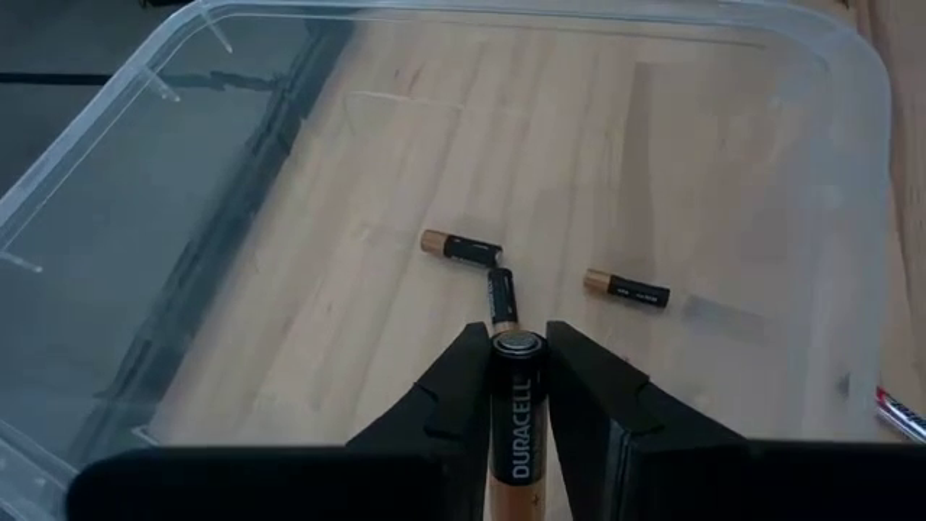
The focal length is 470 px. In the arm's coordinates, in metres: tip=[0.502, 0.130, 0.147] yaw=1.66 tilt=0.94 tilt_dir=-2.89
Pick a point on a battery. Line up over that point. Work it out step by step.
Battery: at (517, 413)
Where the gripper would land: (509, 346)
Offset right in the image ~ 0.001 m
Offset up in the image ~ -0.017 m
Image right, in the arm's axes = (cos(yaw), sin(yaw)) = (cos(1.66), sin(1.66)) = (-0.089, 0.996)
Image up, in the arm's axes = (-sin(yaw), cos(yaw)) = (-0.996, -0.089)
Move = offset right * image right + offset up * image up = 0.001 * (-0.089, 0.996) + (-0.017) * (-0.996, -0.089) = (0.017, 0.003) m
Target = tip + move = (0.502, 0.130) + (0.017, 0.003) = (0.519, 0.133) m
Length of the move = sqrt(0.017**2 + 0.003**2) = 0.017 m
Already lined up (within 0.02 m)? 0.017 < 0.02, so yes
